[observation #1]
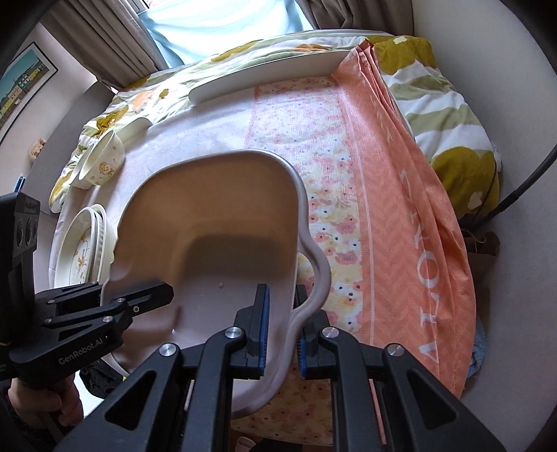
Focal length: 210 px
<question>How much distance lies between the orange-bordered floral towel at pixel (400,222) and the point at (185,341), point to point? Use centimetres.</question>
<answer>18.4 cm.</answer>
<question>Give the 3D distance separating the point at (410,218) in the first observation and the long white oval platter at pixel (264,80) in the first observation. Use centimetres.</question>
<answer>25.2 cm.</answer>
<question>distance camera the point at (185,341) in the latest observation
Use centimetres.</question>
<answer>14.1 cm.</answer>
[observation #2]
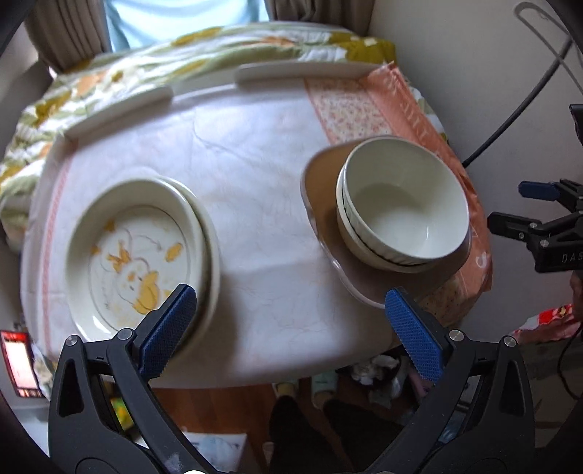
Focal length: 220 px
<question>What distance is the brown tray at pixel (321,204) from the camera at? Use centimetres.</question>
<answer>16.6 cm.</answer>
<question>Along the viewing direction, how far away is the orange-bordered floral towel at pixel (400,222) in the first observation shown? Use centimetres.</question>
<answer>13.4 cm.</answer>
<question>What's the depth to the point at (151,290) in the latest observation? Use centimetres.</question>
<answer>16.3 cm.</answer>
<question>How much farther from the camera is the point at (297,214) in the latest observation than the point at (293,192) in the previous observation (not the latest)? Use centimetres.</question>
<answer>9.8 cm.</answer>
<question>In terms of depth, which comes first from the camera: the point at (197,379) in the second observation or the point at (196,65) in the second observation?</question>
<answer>The point at (197,379) in the second observation.</answer>
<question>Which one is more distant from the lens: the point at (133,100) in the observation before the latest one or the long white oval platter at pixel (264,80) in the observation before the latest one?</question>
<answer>The point at (133,100) in the observation before the latest one.</answer>
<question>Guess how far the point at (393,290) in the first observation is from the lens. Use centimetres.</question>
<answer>12.0 cm.</answer>
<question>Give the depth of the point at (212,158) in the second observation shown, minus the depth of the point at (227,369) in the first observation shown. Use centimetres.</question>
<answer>16.9 cm.</answer>
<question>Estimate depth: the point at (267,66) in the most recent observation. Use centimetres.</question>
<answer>28.1 cm.</answer>
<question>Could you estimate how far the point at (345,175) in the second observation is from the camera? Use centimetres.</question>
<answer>14.9 cm.</answer>
